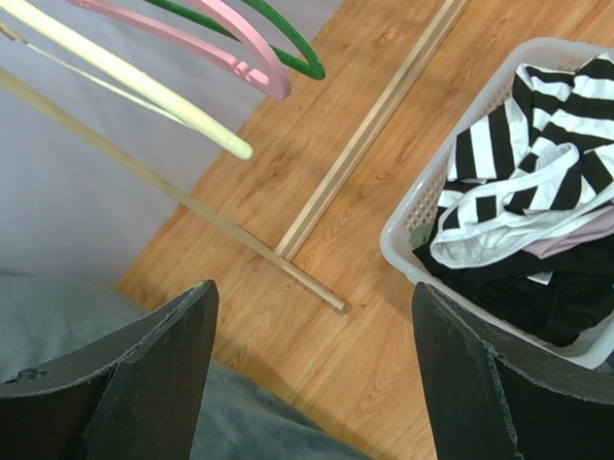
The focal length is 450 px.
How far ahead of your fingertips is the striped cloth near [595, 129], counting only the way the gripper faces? 27.0 centimeters
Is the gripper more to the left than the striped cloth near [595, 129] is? yes
